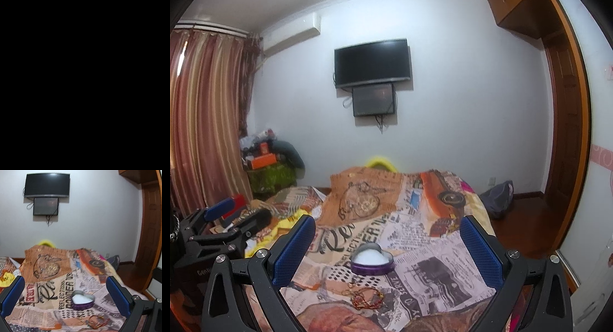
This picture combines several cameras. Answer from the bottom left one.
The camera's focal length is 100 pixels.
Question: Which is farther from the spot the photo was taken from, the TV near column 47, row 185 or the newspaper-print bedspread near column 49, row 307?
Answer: the TV

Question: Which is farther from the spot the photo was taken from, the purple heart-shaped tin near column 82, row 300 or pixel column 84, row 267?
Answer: pixel column 84, row 267

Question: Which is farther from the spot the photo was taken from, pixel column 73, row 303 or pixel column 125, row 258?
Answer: pixel column 125, row 258

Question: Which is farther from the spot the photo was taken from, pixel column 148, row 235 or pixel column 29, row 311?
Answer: pixel column 148, row 235

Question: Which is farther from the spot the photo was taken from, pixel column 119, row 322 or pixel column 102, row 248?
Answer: pixel column 102, row 248

